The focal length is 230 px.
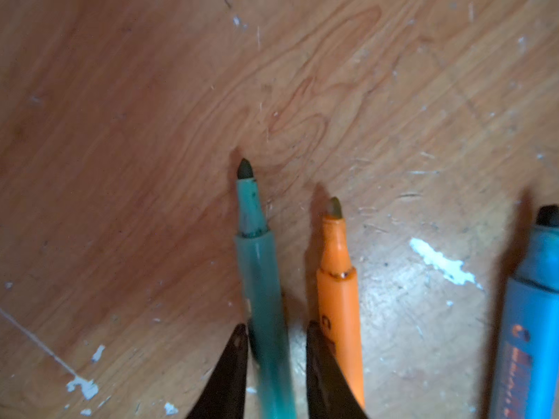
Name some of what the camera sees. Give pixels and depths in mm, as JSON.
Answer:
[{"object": "green pen", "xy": [258, 276], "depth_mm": 89}, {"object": "orange pen", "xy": [337, 290], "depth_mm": 86}]

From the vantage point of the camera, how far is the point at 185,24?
0.278ft

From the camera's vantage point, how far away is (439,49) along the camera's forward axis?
8.1 centimetres

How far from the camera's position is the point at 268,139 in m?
0.09

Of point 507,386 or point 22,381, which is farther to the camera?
point 22,381

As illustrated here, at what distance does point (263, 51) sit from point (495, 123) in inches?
3.38

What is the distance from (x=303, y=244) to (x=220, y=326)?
0.170 ft

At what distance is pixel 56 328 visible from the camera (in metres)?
0.11

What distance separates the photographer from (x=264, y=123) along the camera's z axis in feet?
0.29

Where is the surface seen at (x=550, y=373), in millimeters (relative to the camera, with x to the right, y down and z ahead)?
(93, 53, 85)

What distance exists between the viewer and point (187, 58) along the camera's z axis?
0.09 m

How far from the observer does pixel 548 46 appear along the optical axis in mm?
79

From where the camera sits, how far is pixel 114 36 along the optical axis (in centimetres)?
8.7

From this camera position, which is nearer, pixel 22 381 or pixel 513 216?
pixel 513 216

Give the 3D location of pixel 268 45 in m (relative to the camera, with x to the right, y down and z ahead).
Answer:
(-0.004, -0.056, 0.084)

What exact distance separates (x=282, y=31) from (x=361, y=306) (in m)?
0.10
